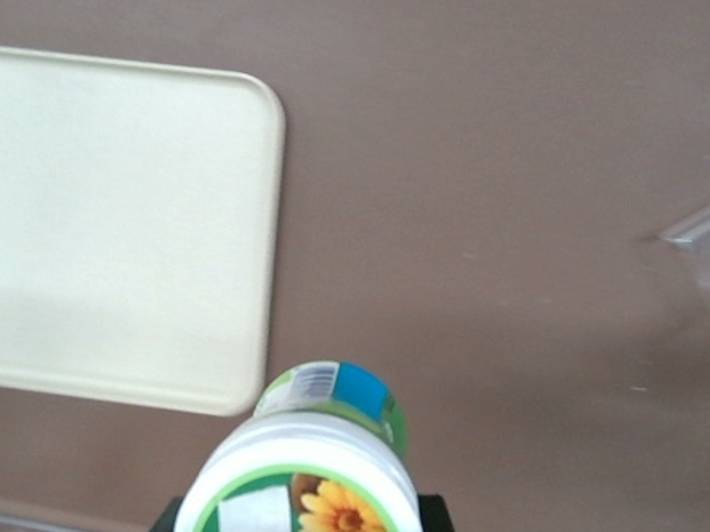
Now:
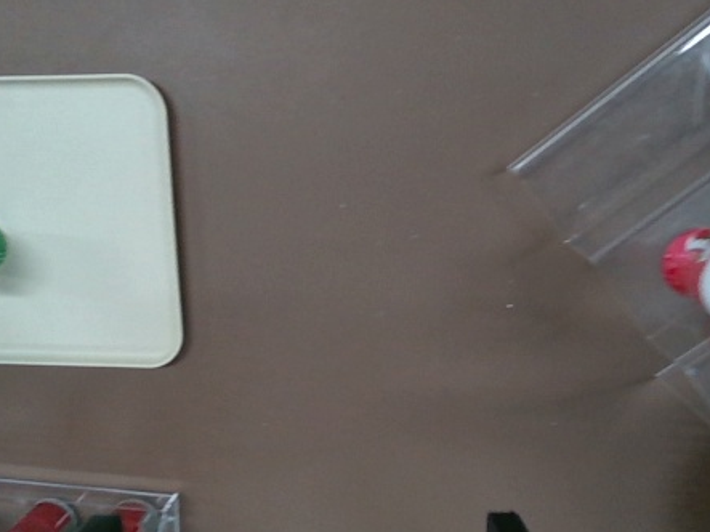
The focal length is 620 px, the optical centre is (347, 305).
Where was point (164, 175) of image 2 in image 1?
[265, 195]
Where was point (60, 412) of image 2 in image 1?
[97, 452]
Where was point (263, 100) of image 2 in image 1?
[396, 124]
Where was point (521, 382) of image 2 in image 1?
[638, 474]
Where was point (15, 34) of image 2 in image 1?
[110, 9]
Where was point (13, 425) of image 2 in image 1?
[39, 460]
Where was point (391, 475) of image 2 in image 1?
out of view
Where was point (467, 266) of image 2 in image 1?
[599, 340]
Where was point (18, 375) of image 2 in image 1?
[53, 405]
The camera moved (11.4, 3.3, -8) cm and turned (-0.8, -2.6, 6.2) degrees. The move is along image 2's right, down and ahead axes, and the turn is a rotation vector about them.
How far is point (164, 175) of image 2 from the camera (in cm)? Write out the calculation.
In image 1: (265, 195)
Lens distortion: small
Corrected for the turn = (265, 195) rotated by (0.8, 2.6, -6.2) degrees = (281, 195)
Shift in x = 281 − 164 = 117 px
Pixels from centre = 281 − 347 = -66 px
Depth = (focal length × move right − pixels from centre × move ahead) / shift = (620 × 11.4 − (-66) × (-8)) / 117 = (7068 − 528) / 117 = 6540 / 117 = 55.9 cm
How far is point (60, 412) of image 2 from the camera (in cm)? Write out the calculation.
In image 1: (97, 452)
Lens distortion: small
Corrected for the turn = (97, 452) rotated by (0.8, 2.6, -6.2) degrees = (146, 465)
Shift in x = 146 − 60 = 86 px
Pixels from centre = 146 − 347 = -201 px
Depth = (focal length × move right − pixels from centre × move ahead) / shift = (620 × 11.4 − (-201) × (-8)) / 86 = (7068 − 1608) / 86 = 5460 / 86 = 63.5 cm
